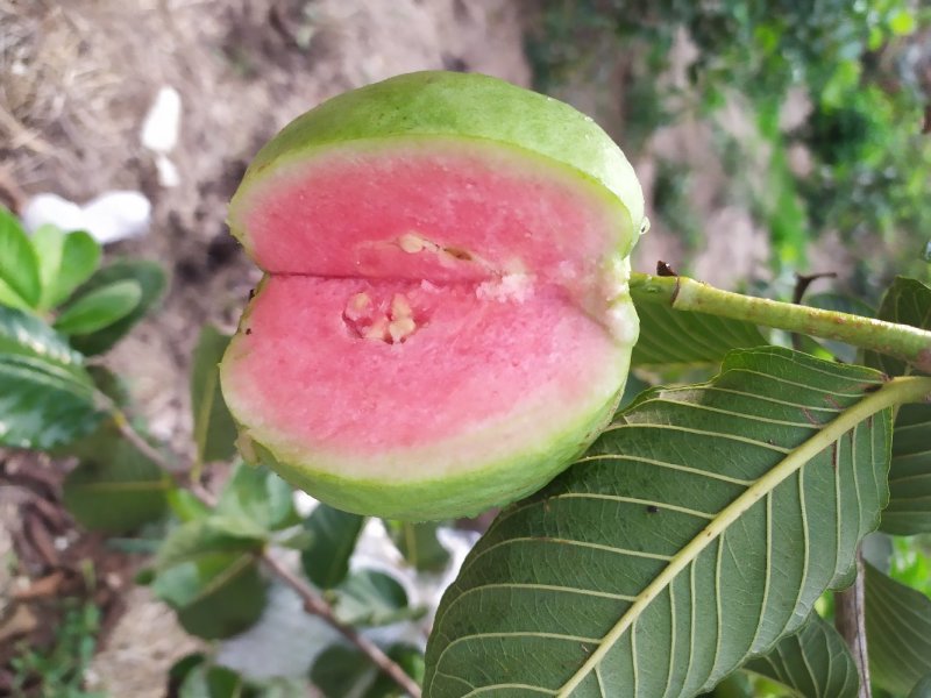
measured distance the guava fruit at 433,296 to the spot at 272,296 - 32 mm.
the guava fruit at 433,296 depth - 233 mm.
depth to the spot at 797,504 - 231 mm.
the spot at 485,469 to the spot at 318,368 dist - 39 mm.
